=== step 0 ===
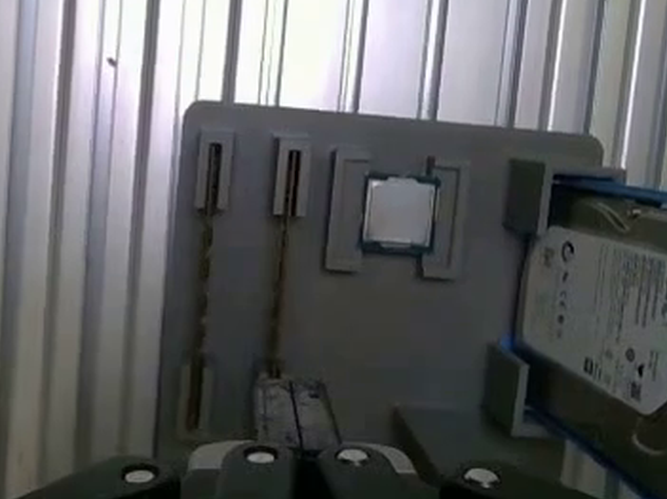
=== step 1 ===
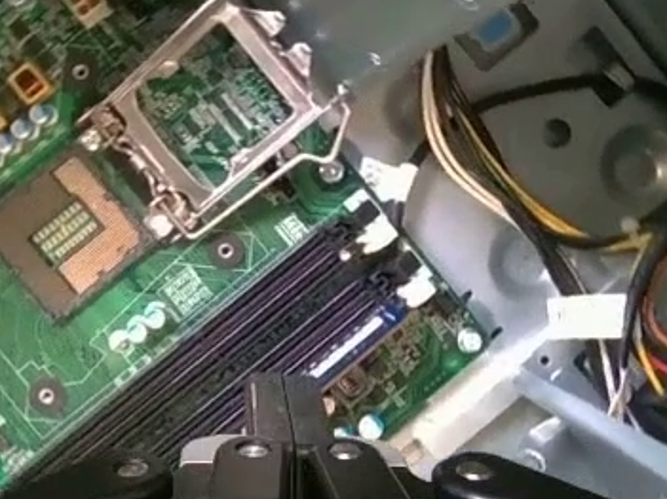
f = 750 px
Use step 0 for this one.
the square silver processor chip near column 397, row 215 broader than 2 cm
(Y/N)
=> Y
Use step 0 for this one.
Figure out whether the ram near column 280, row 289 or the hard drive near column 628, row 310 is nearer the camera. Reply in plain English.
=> Of the hard drive near column 628, row 310 and the ram near column 280, row 289, nearest the camera position is the hard drive.
